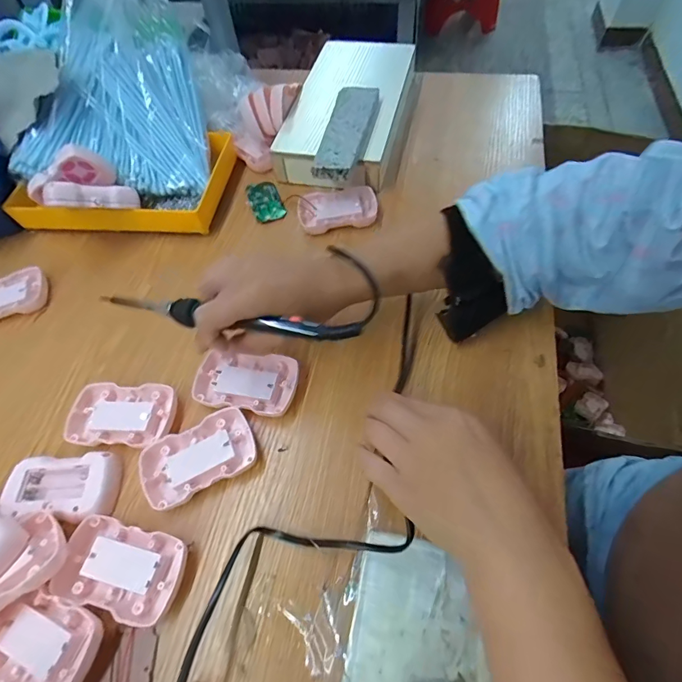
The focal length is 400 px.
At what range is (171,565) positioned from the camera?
0.281m

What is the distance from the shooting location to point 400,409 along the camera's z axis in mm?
273

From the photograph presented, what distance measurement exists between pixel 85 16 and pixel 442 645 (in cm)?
73.4

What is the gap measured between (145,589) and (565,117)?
2338mm

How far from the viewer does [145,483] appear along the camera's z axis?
0.305m

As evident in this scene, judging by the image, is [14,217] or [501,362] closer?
[501,362]

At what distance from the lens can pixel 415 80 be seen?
1.829 ft

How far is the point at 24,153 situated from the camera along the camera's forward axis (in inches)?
18.00

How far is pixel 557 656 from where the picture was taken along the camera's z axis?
0.164 meters

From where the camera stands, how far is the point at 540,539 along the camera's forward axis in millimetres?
200

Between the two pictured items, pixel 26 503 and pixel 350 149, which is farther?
pixel 350 149

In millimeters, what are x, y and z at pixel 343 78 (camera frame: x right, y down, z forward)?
(3, -356, 536)

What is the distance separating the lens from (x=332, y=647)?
0.253 m

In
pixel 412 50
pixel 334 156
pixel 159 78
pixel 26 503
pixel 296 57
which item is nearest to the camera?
pixel 26 503

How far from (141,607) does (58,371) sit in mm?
242

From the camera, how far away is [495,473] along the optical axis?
0.737 ft

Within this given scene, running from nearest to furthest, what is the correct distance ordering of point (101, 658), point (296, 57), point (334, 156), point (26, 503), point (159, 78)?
point (101, 658) < point (26, 503) < point (334, 156) < point (159, 78) < point (296, 57)

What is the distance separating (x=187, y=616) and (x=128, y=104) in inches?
20.56

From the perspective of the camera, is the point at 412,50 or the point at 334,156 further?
the point at 412,50

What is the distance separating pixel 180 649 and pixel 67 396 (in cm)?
24.1

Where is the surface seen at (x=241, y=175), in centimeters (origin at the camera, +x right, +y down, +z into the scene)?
(-12.8, -21.3, 51.0)

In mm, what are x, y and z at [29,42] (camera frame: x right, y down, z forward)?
(-392, -375, 498)

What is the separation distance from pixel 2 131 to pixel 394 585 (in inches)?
25.47
